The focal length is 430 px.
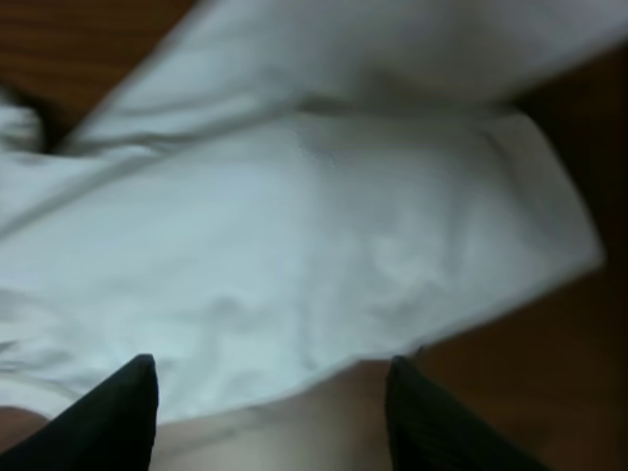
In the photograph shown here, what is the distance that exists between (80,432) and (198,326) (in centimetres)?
20.2

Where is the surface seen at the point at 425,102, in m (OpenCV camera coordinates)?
(0.065, -0.077, 0.254)

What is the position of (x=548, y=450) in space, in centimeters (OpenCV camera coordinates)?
(14.1, 13.0, 27.0)

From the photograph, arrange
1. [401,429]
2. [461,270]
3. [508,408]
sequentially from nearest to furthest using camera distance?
[401,429] < [461,270] < [508,408]

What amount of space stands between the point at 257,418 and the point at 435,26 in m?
0.256

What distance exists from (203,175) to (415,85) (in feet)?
0.442

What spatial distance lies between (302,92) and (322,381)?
0.571 feet

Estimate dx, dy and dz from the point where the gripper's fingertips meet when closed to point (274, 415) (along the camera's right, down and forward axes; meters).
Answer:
(-0.015, 0.076, 0.166)

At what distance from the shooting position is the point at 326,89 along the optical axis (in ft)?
0.823

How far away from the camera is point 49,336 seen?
25.0 centimetres

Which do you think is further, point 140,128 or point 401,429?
point 140,128

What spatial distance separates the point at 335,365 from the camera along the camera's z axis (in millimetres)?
261

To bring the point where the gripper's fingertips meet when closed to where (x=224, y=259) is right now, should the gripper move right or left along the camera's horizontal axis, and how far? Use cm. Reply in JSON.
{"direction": "left", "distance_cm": 4.5}

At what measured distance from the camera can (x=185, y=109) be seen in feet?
0.809

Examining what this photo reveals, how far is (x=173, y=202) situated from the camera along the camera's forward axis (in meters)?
0.248

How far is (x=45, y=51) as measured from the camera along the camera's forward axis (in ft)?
0.786

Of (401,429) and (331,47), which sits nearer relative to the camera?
(401,429)

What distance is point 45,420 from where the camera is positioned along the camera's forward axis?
0.253 meters

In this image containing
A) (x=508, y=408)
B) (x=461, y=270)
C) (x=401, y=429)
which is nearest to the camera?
(x=401, y=429)

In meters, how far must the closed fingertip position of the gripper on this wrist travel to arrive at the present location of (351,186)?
0.157

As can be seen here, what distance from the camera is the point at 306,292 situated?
0.833 feet

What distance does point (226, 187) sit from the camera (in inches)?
9.61

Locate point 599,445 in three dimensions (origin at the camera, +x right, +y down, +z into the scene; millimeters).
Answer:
(171, 126, 272)

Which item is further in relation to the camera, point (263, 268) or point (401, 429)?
point (263, 268)

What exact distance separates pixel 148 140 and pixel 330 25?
0.127m

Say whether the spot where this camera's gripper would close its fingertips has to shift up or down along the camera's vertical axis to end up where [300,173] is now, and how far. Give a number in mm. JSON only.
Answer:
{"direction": "up", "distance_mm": 69}

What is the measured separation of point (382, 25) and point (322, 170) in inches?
3.71
